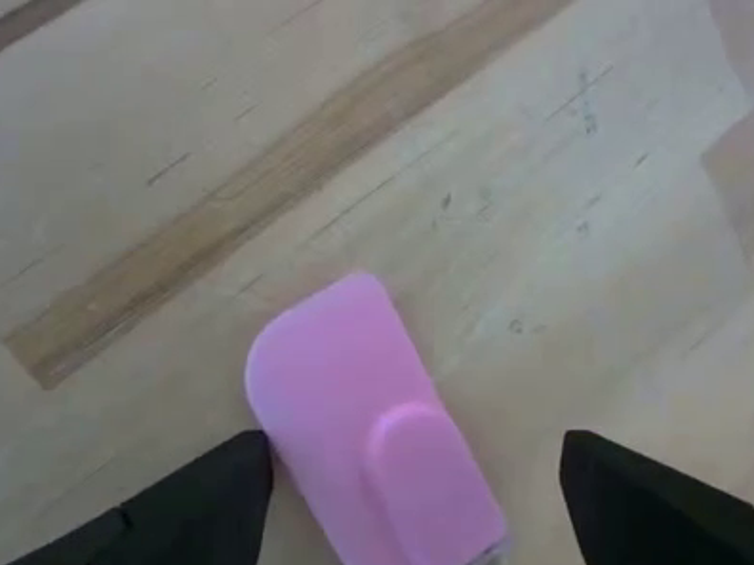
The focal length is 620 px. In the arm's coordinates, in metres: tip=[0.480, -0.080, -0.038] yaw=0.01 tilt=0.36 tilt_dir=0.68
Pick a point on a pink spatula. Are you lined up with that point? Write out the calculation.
Pink spatula: at (364, 438)
Going straight down, the gripper lands at: (404, 446)
Gap right in the image ≈ -0.007 m
Gap up in the image ≈ 0.001 m
Image right, in the arm's axes = (cos(yaw), sin(yaw)) = (cos(0.01), sin(0.01)) = (1.000, 0.010)
Image up, in the arm's axes = (-sin(yaw), cos(yaw)) = (-0.010, 1.000)
Move = gap right · image right + gap up · image up = -0.007 · (1.000, 0.010) + 0.001 · (-0.010, 1.000) = (-0.007, 0.001) m
Target = tip + move = (0.480, -0.080) + (-0.007, 0.001) = (0.473, -0.079) m
Distance to move = √((-0.007)² + 0.001²) = 0.007 m
Lined up (within 0.02 m)? 0.007 < 0.02, so yes
